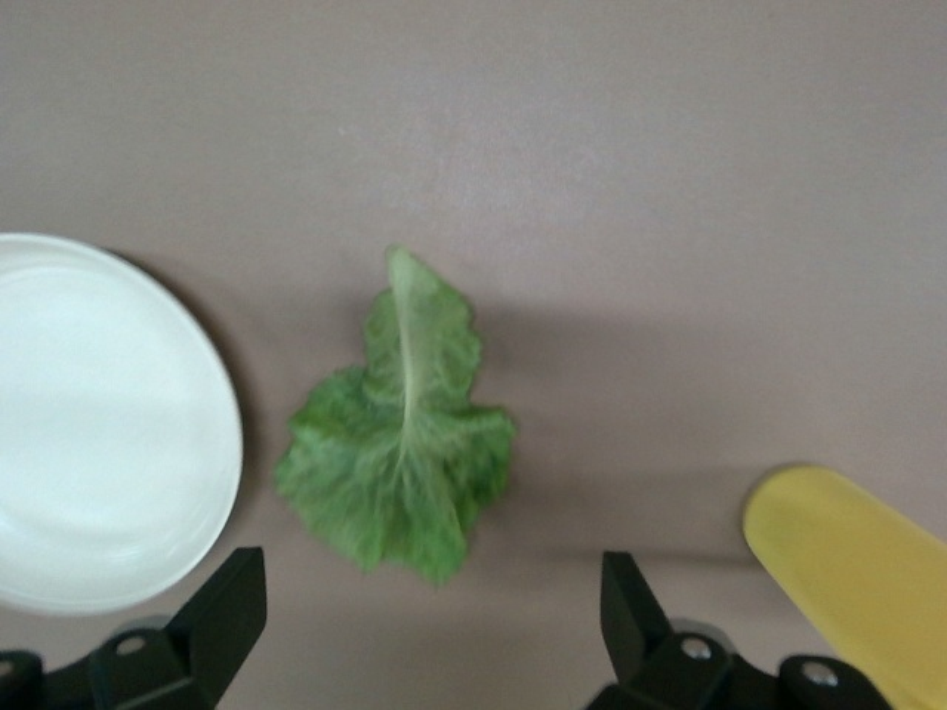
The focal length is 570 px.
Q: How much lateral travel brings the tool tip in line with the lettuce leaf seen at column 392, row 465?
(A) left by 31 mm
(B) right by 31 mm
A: A
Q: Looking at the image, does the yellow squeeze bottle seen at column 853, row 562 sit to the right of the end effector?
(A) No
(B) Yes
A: B
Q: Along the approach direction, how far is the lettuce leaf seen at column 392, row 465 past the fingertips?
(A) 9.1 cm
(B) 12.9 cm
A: B
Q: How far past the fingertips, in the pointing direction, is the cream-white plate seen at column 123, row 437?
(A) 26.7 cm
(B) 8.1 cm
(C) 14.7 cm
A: C
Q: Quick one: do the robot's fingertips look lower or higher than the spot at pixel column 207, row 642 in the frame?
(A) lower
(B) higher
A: B
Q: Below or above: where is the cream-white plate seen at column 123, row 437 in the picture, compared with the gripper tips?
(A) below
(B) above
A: B
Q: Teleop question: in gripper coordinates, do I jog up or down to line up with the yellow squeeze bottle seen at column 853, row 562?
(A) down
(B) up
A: A
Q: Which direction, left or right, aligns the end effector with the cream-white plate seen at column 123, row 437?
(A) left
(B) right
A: A
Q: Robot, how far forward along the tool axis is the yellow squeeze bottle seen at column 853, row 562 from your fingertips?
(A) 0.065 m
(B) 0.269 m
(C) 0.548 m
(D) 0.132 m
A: A
